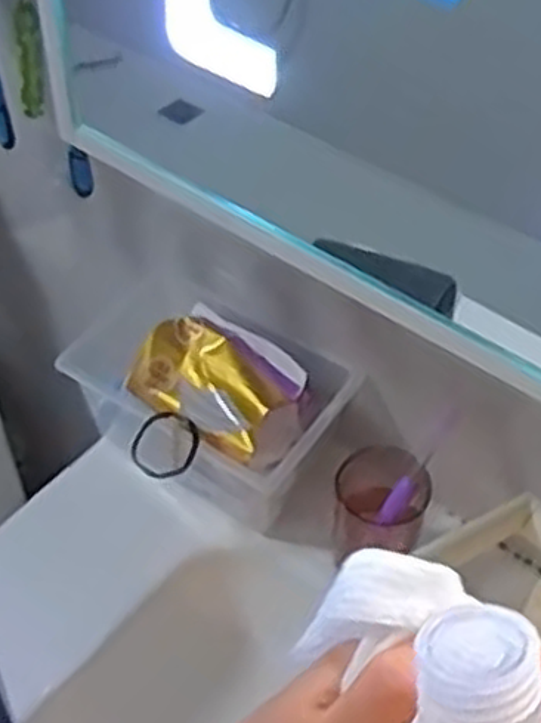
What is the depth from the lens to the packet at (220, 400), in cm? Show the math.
Edge pixels: (142, 345), (293, 438)
True span across the view ≈ 13.3 cm
Span in pixels = √((293 - 142)² + (438 - 345)²) = 177 px
Focal length ≈ 980 px
Distance from the camera = focal length · true span / span in pixels = 980 · 13.3 / 177 = 73.6 cm
